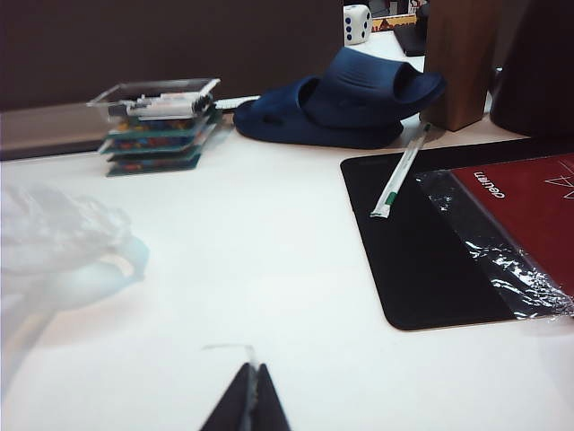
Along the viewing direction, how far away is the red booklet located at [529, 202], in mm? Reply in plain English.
Seen from the camera, the red booklet located at [529, 202] lies at a depth of 412 mm.
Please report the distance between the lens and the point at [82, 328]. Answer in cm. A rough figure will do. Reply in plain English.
In this image, the depth of the point at [82, 328] is roughly 34 cm.
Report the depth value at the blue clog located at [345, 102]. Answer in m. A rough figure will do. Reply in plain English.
The depth of the blue clog located at [345, 102] is 0.54 m.
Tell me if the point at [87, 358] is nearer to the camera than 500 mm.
Yes
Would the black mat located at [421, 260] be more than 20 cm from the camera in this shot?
Yes
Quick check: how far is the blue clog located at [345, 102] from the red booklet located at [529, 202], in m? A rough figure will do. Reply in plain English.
A string stretched from the blue clog located at [345, 102] to the red booklet located at [529, 202] would measure 0.25 m.
